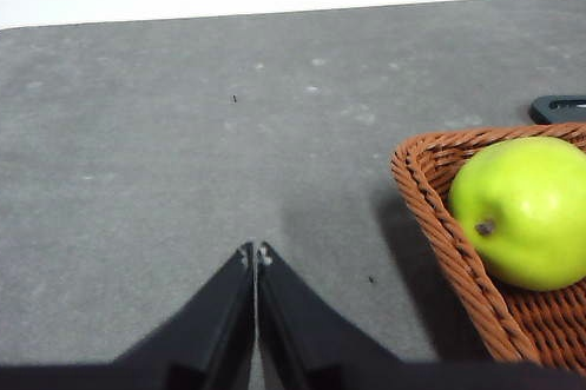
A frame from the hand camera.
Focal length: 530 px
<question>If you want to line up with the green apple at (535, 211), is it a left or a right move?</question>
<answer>right</answer>
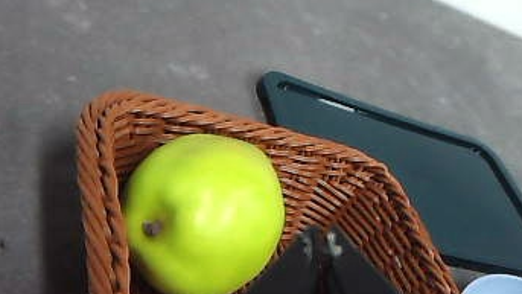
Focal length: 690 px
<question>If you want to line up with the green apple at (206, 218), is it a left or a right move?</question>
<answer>left</answer>
